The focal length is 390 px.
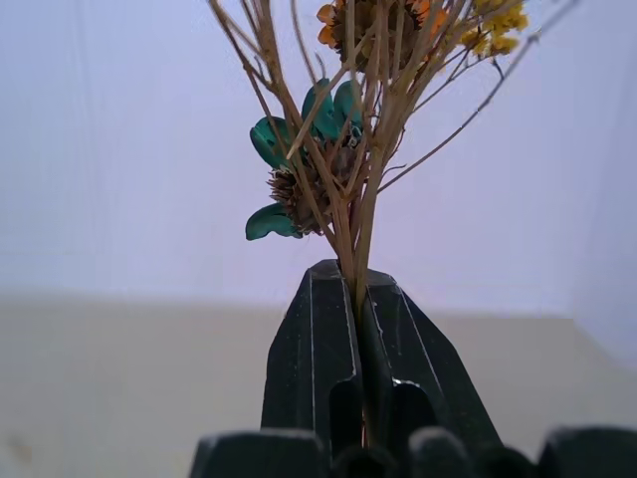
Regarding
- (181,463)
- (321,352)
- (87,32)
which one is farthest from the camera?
(87,32)

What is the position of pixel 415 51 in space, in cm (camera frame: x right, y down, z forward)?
(2.3, -4.2, 8.7)

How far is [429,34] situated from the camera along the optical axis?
3.36 inches

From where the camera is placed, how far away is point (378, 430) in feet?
0.213

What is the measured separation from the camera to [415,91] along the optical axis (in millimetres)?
89

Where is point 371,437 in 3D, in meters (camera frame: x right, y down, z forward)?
(0.010, 0.034, 0.066)

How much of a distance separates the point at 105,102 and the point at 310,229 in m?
0.596

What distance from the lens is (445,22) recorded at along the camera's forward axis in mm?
84

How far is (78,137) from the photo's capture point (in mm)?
588

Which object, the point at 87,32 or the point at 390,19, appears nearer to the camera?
the point at 390,19

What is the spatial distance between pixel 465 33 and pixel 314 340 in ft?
0.273

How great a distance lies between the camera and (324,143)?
0.096 m

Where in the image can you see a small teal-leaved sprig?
(268,141)

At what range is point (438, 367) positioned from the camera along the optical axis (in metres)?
0.064

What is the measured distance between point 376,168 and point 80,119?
633 mm

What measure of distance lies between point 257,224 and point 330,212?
32 millimetres

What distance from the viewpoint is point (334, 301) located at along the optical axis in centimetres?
7.5
